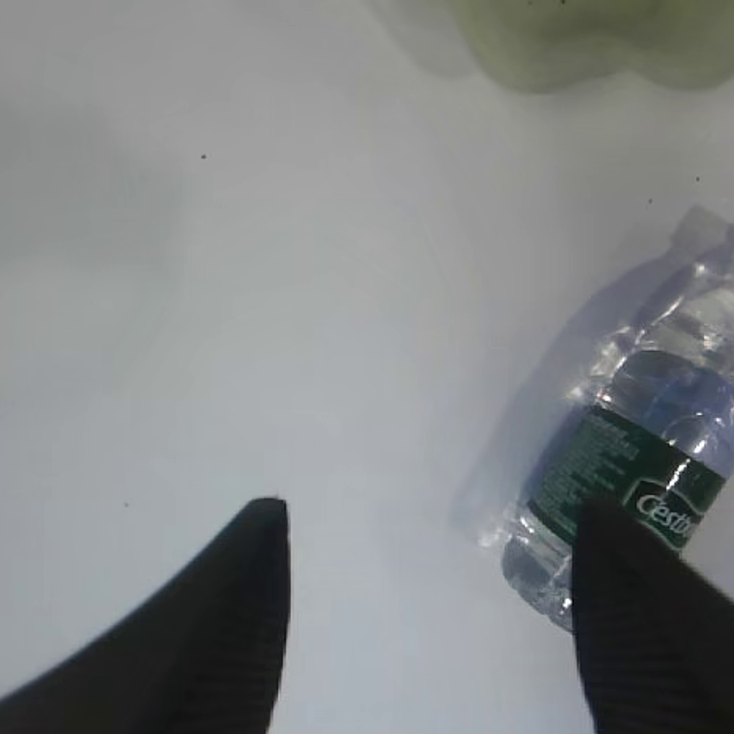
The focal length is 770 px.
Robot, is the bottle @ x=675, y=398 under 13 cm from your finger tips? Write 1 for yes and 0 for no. 0
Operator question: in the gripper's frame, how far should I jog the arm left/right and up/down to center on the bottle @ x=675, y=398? 9.5 cm to the right, 5.1 cm down
